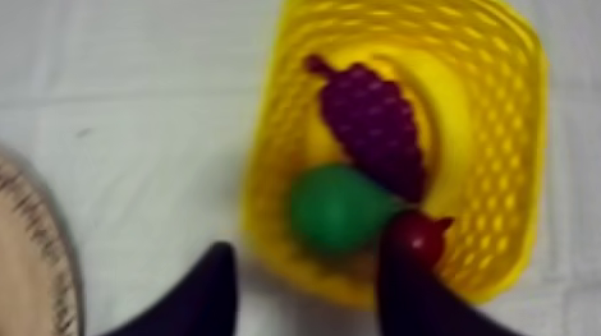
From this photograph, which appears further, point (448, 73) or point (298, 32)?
point (448, 73)

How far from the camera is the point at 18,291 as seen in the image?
14.81 inches

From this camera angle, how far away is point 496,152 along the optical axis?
0.340 metres

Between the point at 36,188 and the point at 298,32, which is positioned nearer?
the point at 298,32

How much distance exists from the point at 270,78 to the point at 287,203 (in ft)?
0.271

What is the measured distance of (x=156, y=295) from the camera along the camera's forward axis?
0.376 meters

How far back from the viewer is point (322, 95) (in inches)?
14.07

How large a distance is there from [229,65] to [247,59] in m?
0.016

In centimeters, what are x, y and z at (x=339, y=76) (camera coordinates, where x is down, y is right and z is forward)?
(-6.7, 2.8, 35.5)

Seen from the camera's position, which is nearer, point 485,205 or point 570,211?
point 485,205

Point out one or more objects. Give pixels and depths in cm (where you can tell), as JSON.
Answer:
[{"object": "small red fruit", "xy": [418, 238]}, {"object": "green pear", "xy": [336, 210], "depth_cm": 31.3}, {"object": "yellow basket", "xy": [514, 120], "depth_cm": 32.3}]

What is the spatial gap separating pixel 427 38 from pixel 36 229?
0.359 meters

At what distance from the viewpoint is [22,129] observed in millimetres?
404

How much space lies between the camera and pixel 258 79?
0.399 metres

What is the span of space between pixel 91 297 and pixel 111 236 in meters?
0.055

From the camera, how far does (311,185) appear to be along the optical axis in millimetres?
323

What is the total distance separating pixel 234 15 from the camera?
40.8 centimetres

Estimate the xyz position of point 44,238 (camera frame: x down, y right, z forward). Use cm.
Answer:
(6.1, -21.6, 37.6)
